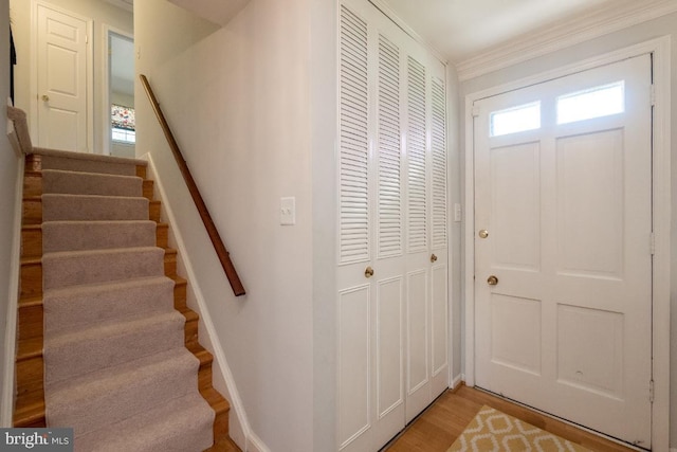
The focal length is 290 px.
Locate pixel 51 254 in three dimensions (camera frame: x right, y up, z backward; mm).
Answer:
(-1822, -181, -1861)

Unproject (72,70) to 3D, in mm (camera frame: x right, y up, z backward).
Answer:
(-3209, 1876, -3539)

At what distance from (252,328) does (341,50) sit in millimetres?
1490

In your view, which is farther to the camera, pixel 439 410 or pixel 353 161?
pixel 439 410

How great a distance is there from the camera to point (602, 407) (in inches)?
71.1

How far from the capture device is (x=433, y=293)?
2.08 m

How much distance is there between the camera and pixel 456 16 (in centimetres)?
179

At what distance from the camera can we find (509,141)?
2145 millimetres

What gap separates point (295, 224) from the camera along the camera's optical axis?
1321mm

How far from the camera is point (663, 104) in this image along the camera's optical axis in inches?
63.7

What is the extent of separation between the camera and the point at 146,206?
2.52 meters

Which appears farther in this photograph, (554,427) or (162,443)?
(554,427)

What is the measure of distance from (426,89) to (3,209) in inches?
97.0

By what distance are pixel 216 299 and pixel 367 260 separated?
3.36 ft

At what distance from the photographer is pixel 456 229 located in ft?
7.72

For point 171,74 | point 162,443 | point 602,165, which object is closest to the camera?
point 162,443

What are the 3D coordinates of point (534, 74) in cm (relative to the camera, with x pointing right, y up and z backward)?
(137, 105, -204)

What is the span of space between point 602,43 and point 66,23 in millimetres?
5279

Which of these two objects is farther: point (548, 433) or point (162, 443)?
point (548, 433)

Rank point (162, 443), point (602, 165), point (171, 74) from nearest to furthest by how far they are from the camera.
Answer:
point (162, 443) → point (602, 165) → point (171, 74)

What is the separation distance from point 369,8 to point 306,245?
1.33 m

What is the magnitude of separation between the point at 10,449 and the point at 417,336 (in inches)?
75.8

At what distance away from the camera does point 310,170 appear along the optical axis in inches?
49.9
